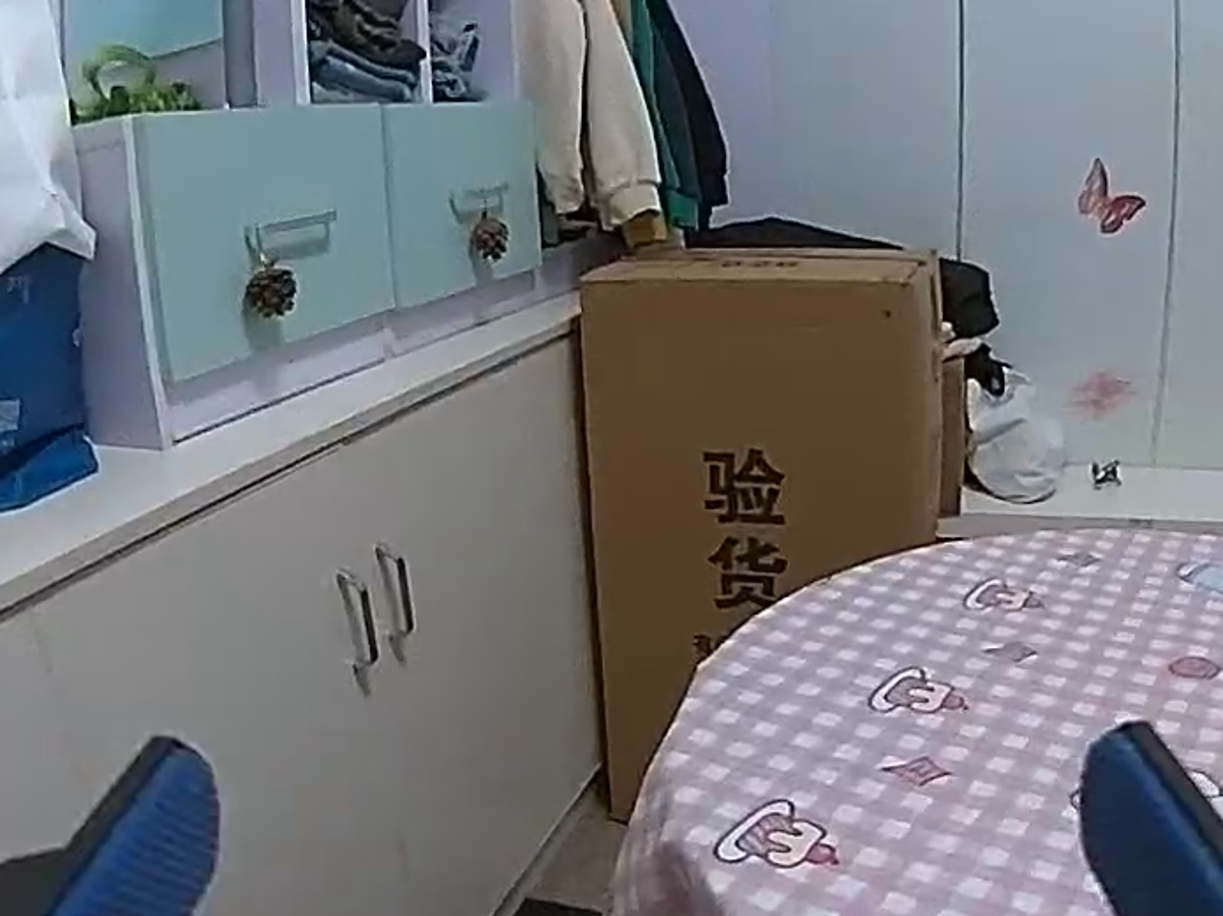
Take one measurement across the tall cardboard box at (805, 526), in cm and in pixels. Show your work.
True span ≈ 47.0 cm
Opposite edges: (592, 536), (937, 520)
Apparent span = √((937 - 592)² + (536 - 520)²) = 345 px
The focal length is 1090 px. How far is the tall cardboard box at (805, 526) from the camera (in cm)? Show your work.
Depth = focal length · true span / apparent span = 1090 · 47.0 / 345 = 148.5 cm
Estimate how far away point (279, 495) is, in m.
0.897
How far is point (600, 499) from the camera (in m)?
1.487
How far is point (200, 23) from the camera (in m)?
1.051
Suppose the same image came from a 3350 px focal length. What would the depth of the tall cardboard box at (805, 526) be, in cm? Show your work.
Depth = focal length · true span / apparent span = 3350 · 47.0 / 345 = 456.4 cm
